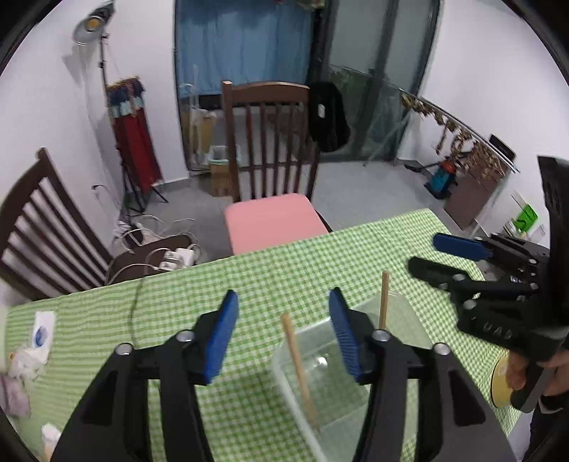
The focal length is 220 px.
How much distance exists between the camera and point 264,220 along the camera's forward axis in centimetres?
85.2

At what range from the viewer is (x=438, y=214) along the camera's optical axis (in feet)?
5.959

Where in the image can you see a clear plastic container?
[356,386]

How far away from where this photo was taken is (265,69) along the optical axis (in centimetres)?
205.7

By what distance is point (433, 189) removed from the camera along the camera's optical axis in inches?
79.37

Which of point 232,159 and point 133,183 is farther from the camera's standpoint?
point 133,183

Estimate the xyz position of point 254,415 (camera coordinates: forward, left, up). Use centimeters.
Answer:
(24.7, 4.1, -26.2)

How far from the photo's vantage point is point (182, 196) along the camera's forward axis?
159.1 centimetres

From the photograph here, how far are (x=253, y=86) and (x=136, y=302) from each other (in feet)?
2.299

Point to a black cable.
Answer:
[130, 317]

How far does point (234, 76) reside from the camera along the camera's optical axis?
6.613 feet

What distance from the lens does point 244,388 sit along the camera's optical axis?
0.274m

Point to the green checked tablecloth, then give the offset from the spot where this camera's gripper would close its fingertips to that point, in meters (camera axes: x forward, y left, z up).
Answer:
[249, 284], offset (0.259, 0.058, -0.047)

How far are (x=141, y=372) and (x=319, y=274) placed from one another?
38.2cm

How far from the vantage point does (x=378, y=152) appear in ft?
7.203

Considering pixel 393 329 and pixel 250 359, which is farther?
pixel 250 359

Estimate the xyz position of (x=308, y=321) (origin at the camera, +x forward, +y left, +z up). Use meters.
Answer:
(0.356, -0.045, -0.139)

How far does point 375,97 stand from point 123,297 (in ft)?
7.586

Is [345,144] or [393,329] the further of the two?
[345,144]

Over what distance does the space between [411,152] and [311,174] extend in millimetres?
2149

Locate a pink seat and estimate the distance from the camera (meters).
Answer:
(270, 220), 0.855 meters
